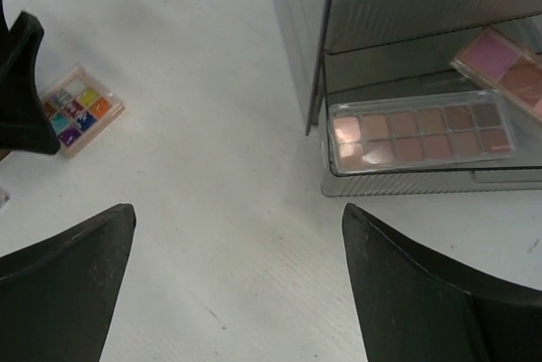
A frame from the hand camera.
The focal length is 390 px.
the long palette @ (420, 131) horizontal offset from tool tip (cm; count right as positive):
13
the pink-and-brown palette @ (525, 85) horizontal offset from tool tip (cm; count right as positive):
21
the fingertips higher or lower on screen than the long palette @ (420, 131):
lower
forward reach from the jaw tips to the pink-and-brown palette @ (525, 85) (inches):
6
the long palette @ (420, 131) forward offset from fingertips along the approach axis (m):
0.12
